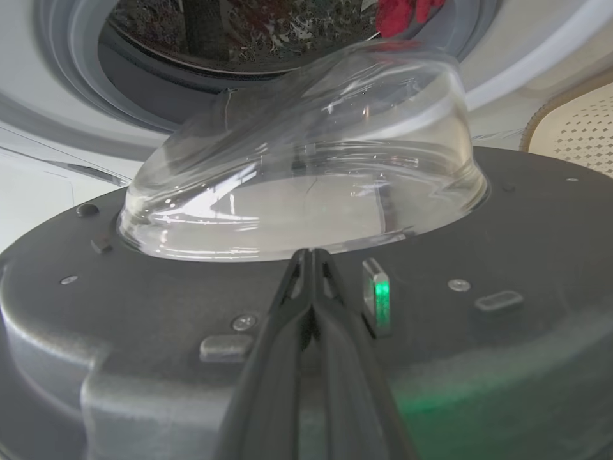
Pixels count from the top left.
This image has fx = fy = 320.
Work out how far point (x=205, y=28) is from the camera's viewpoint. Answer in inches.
13.6 in
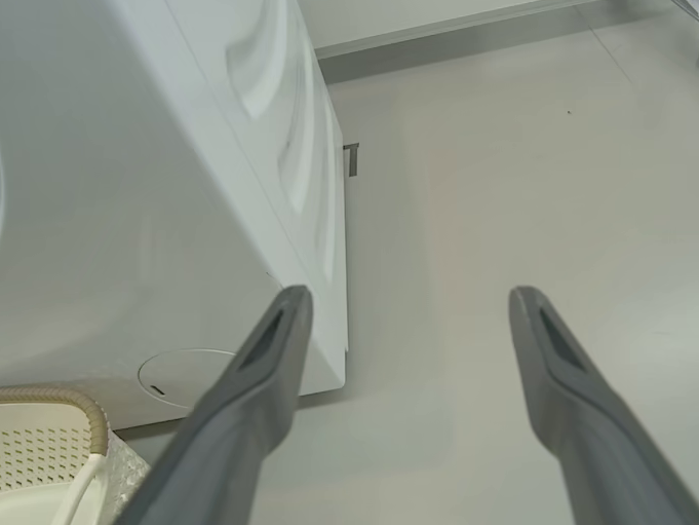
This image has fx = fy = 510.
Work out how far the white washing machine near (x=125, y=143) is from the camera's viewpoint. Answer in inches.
10.2 in
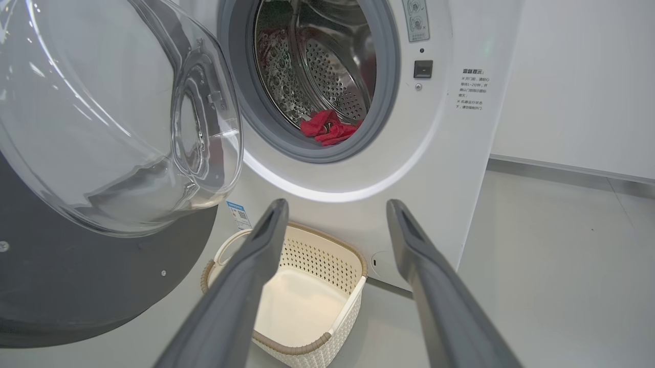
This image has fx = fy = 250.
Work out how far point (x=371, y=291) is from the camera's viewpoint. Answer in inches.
21.6 in
